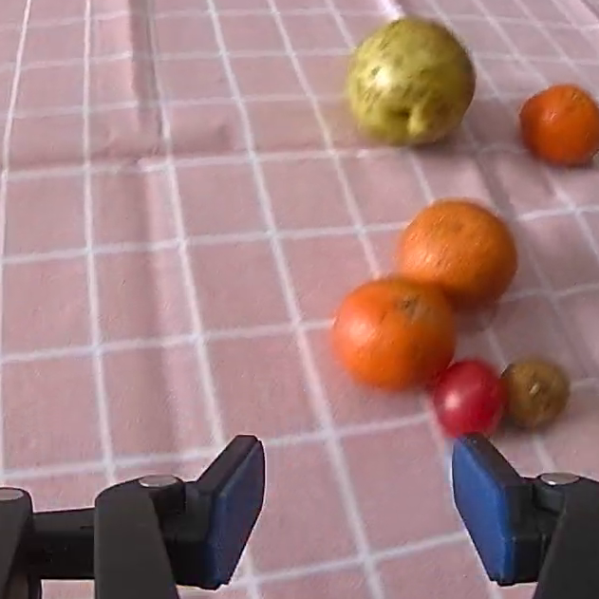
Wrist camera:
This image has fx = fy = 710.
Q: To drag a selection box from the center of the yellowish-green fruit at (408,74) to the center of the small red tomato at (472,391) in top-origin pixel coordinates, would the y displacement be positive or negative?
A: positive B: negative
A: A
Q: Would turning the camera right reduce the error in centring the yellowish-green fruit at (408,74)?
A: yes B: no
A: A
Q: On which side should I place a label so it sits over the small red tomato at (472,391), left or right?
A: left B: right
A: B
Q: If someone looks at this photo as it is, which side, right or left, should they search for the big orange at (456,245)?
A: left B: right
A: B
